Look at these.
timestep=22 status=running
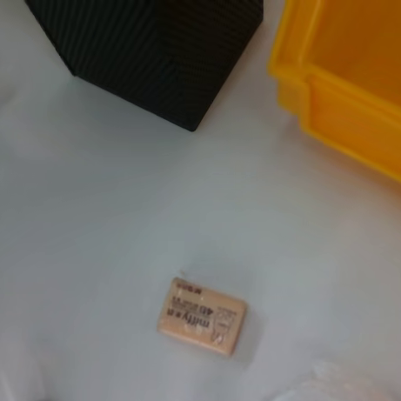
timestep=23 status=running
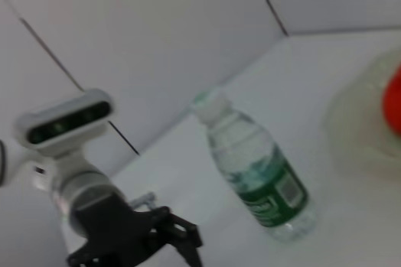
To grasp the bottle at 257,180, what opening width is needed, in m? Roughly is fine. about 0.06 m
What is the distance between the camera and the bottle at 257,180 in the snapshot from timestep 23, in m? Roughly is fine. about 0.43 m
